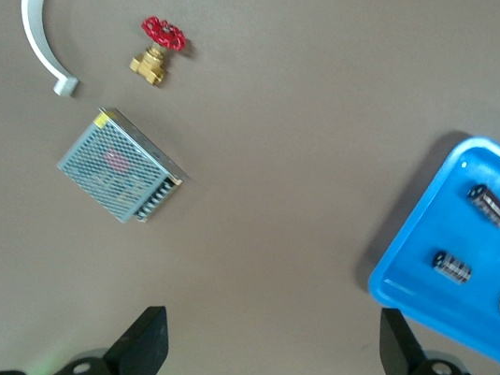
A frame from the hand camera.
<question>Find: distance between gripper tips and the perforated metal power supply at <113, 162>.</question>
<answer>390 millimeters.</answer>
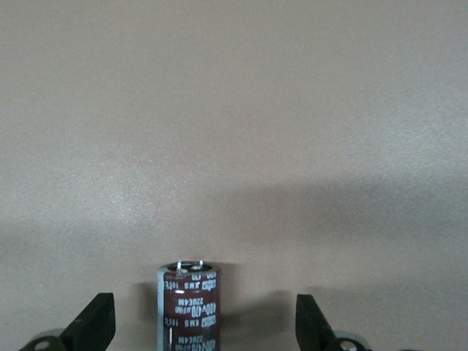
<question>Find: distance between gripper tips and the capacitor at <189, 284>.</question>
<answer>39 millimeters.</answer>
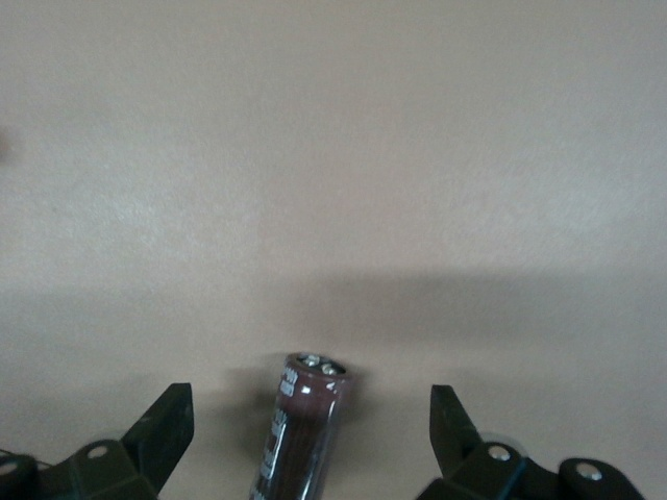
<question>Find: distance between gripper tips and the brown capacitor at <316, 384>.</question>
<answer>13 millimeters.</answer>
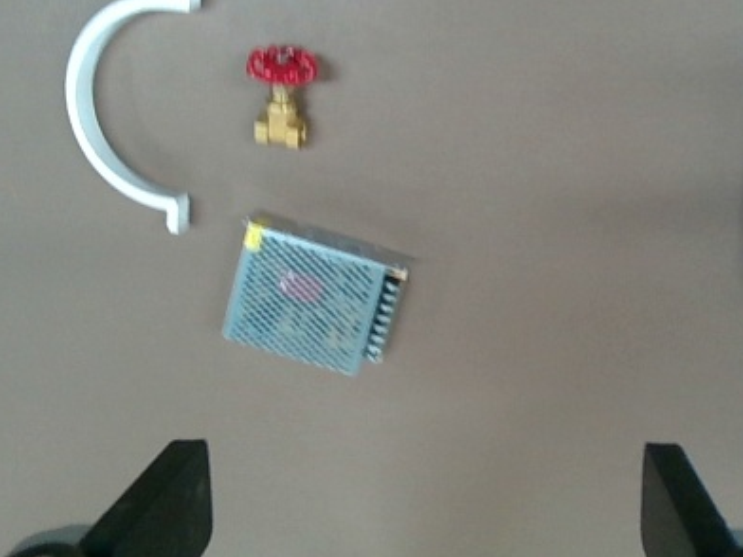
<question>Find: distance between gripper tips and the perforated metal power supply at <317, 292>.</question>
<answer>429 millimeters.</answer>
